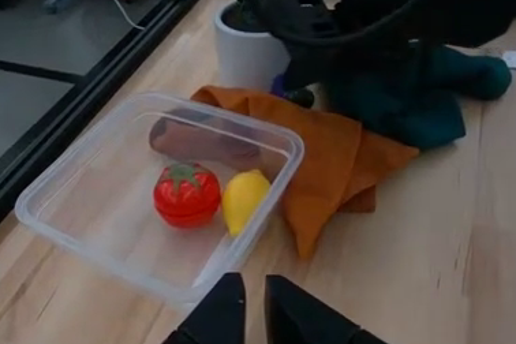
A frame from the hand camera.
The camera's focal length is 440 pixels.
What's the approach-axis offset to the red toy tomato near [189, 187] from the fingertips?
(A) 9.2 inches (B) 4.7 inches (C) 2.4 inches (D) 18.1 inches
(A) 9.2 inches
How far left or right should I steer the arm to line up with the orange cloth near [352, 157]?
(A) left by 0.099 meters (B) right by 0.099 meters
(B) right by 0.099 meters
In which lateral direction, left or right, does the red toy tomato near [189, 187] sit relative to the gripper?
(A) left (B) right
(A) left
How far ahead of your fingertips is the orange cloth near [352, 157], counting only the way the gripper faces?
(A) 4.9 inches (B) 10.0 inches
(B) 10.0 inches
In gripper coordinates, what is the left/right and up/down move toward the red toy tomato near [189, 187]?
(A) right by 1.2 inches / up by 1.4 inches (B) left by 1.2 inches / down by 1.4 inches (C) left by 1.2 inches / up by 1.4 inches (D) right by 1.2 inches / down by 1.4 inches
(B) left by 1.2 inches / down by 1.4 inches
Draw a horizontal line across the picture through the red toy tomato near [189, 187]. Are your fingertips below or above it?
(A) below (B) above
(A) below
